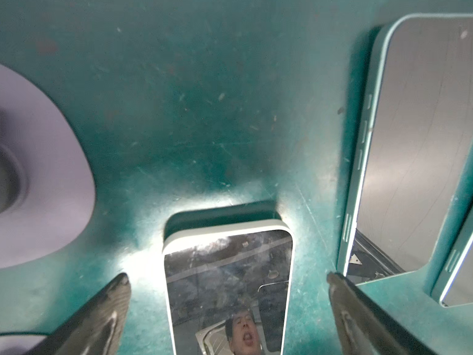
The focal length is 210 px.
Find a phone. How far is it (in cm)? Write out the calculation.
Location: (228, 295)
Endpoints: (166, 290), (289, 290)
Apparent size = 289 - 166 = 123 px
Actual size ≈ 7.4 cm
Distance from the camera = focal length × actual size / apparent size = 210 × 7.4 / 123 = 12.6 cm
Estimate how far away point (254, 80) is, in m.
0.091
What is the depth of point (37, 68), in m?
0.074
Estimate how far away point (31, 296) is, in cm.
10.0
